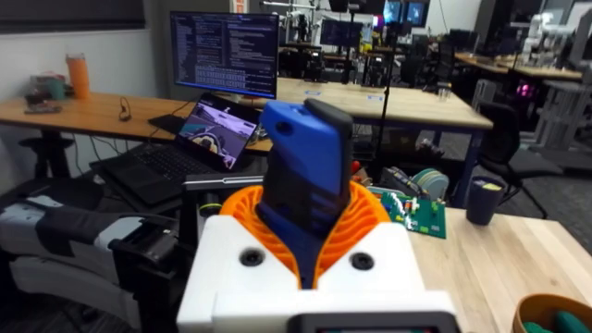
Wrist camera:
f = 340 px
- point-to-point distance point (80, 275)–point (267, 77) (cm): 140
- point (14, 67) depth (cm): 212
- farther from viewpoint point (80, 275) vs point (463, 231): point (463, 231)
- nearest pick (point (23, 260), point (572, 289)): point (23, 260)
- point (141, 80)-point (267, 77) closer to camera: point (267, 77)
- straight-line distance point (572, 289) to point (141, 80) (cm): 348
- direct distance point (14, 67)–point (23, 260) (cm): 231
